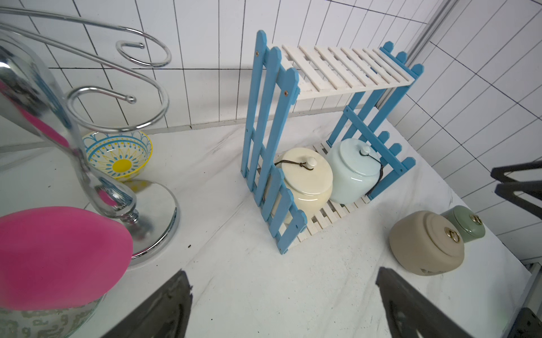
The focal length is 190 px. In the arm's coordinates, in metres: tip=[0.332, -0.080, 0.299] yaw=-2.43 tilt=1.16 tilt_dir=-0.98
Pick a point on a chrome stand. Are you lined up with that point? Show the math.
Chrome stand: pixel (145, 209)
Going straight down, the gripper lands at: (234, 314)
Gap right in the picture ≈ -0.180 m
Gap up in the picture ≈ 0.141 m
Picture right, in the arm's axes = (cos(yaw), sin(yaw)) = (cos(-2.43), sin(-2.43)) = (-0.757, -0.653)
Picture up, in the arm's axes = (-sin(yaw), cos(yaw)) = (0.653, -0.757)
Move = gap right × picture right + gap up × picture up = -0.180 × (-0.757, -0.653) + 0.141 × (0.653, -0.757) = (0.228, 0.011) m
Target = tip + move = (0.332, -0.080) + (0.228, 0.011) = (0.560, -0.069) m
Distance to move = √(0.228² + 0.011²) = 0.228 m
Lined up (within 0.02 m)? 0.228 ≥ 0.02, so no
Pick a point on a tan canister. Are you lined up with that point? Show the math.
Tan canister: pixel (426, 241)
Going straight down, the gripper lands at: (234, 314)
Gap right in the picture ≈ 0.348 m
Gap up in the picture ≈ 0.111 m
Picture right, in the arm's axes = (cos(yaw), sin(yaw)) = (cos(-2.43), sin(-2.43)) = (-0.757, -0.653)
Picture up, in the arm's axes = (-sin(yaw), cos(yaw)) = (0.653, -0.757)
Move = gap right × picture right + gap up × picture up = 0.348 × (-0.757, -0.653) + 0.111 × (0.653, -0.757) = (-0.191, -0.311) m
Target = tip + move = (0.332, -0.080) + (-0.191, -0.311) = (0.141, -0.391) m
Distance to move = √((-0.191)² + (-0.311)²) = 0.365 m
Lined up (within 0.02 m)? 0.365 ≥ 0.02, so no
